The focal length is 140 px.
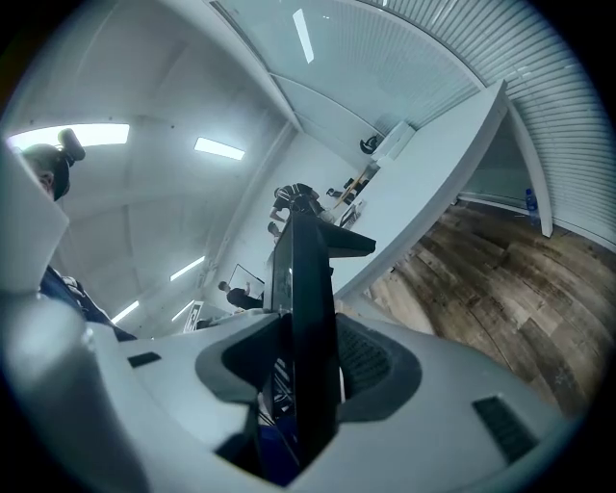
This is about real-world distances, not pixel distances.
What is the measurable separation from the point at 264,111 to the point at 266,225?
2.939 metres

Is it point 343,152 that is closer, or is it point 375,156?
point 375,156

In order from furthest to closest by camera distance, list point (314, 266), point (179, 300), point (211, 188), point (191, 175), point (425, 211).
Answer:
point (179, 300)
point (211, 188)
point (191, 175)
point (425, 211)
point (314, 266)

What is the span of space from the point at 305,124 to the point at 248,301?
3963 mm

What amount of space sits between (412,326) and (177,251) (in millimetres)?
5277

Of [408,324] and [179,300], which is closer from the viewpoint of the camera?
[408,324]

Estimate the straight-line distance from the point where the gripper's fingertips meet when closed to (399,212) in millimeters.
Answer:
422

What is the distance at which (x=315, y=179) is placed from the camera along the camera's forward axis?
3.595 m

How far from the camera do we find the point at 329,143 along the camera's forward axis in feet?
8.950

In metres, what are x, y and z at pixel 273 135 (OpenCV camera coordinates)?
(-0.829, -2.708, 3.066)

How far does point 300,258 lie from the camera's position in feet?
0.345

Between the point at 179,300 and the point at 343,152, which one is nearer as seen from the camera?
the point at 343,152

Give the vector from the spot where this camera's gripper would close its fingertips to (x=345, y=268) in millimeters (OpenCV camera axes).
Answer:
(136, 28, 378)

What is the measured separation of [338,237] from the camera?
0.129 meters

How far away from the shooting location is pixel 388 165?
0.895m

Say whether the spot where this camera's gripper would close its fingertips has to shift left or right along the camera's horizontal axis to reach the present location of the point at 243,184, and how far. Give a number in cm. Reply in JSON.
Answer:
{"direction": "left", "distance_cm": 170.0}

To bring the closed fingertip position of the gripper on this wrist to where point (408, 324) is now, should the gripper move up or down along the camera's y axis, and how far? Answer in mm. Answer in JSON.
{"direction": "down", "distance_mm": 492}

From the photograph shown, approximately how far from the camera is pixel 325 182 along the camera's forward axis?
3.552 m

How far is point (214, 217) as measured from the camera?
3.616m

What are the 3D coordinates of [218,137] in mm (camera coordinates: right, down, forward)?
(-1732, -2085, 2182)

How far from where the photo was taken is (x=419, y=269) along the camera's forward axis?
3.351 feet

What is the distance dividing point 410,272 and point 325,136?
2728mm

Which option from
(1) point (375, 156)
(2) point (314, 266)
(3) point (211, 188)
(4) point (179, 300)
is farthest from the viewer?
(4) point (179, 300)

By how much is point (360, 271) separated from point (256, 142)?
3796 mm

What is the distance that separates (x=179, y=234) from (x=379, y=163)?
15.120 ft

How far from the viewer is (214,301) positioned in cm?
550.4

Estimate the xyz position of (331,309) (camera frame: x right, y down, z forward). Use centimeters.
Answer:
(1.7, 4.6, 9.7)
